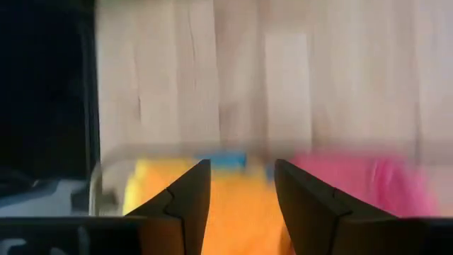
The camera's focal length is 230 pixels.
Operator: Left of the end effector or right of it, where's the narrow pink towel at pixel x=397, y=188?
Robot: right
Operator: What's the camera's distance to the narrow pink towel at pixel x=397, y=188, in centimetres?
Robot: approx. 20.2 centimeters
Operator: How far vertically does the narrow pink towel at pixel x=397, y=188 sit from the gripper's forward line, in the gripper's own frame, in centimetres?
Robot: 6.5 centimeters down
